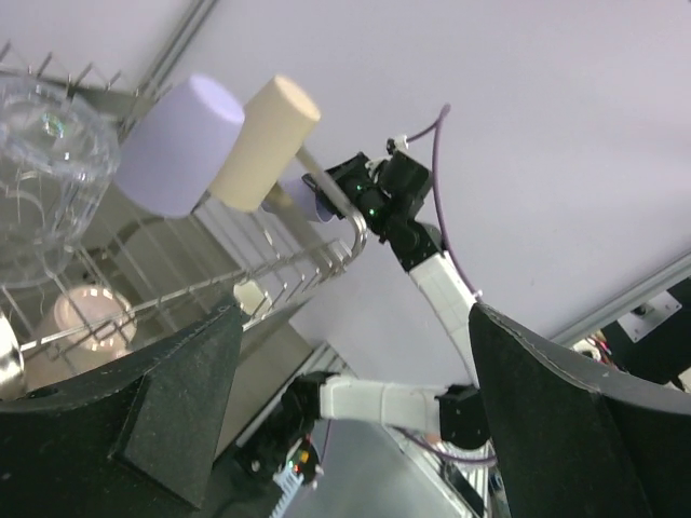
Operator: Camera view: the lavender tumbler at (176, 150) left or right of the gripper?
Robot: Left, I think.
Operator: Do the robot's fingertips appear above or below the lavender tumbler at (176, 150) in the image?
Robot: The robot's fingertips appear below the lavender tumbler at (176, 150) in the image.
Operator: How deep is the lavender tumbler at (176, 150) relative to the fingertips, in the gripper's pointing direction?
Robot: That'd be 196 millimetres.
